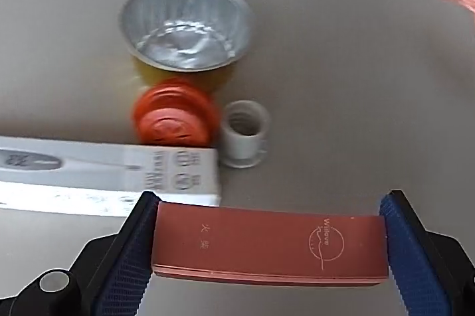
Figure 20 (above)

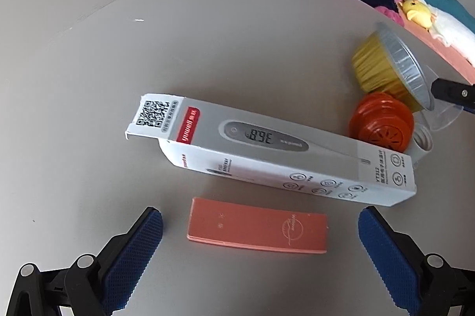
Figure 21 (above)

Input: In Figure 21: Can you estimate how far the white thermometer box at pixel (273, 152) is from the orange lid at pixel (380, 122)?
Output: From the orange lid at pixel (380, 122) to the white thermometer box at pixel (273, 152) it is 6.8 centimetres.
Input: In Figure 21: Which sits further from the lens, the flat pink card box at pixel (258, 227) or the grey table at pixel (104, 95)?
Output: Between the grey table at pixel (104, 95) and the flat pink card box at pixel (258, 227), the one lying at greater depth is the grey table.
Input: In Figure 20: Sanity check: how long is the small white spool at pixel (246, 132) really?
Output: The true length of the small white spool at pixel (246, 132), not its pixel size, is 3.7 centimetres.
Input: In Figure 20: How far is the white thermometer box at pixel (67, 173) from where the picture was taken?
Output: The white thermometer box at pixel (67, 173) is at a depth of 17.0 centimetres.
